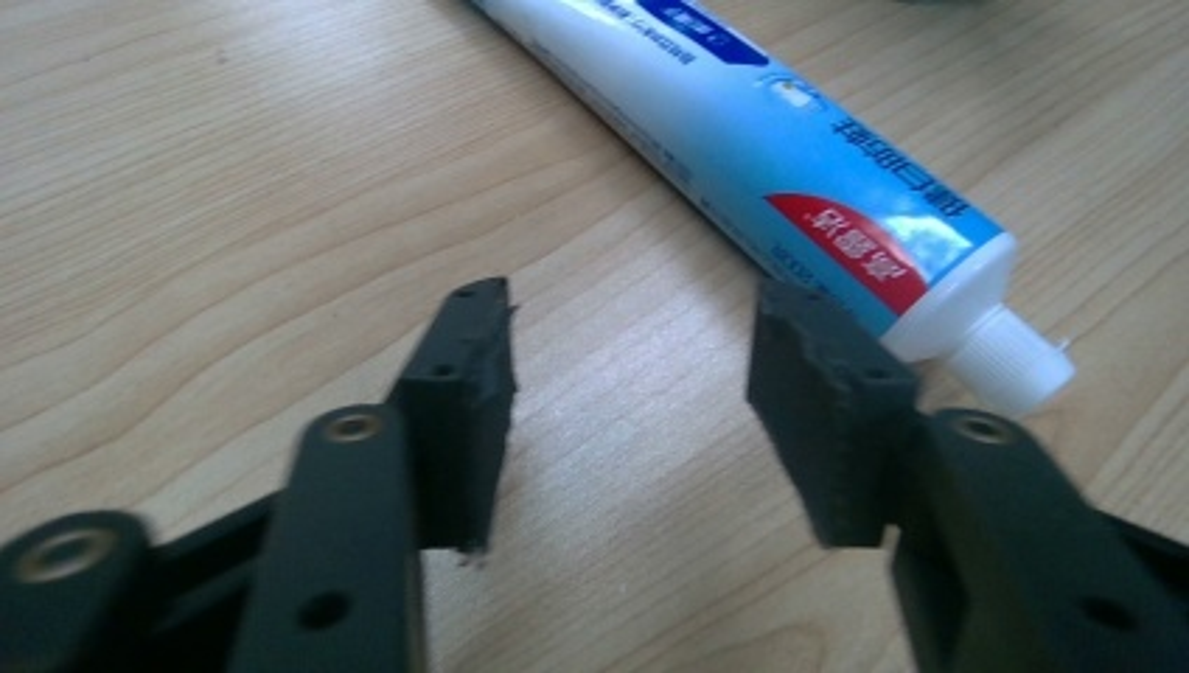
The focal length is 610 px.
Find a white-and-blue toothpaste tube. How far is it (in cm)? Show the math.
Position in the image: (853, 225)
Opposite edges: (734, 240), (835, 105)
Size in the image = √((835 − 734)² + (240 − 105)²) = 169 px
True size ≈ 3.6 cm
Distance = focal length × true size / size in the image = 610 × 3.6 / 169 = 13.0 cm
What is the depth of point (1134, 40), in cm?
20.6
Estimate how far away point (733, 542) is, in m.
0.126
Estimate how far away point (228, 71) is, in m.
0.174
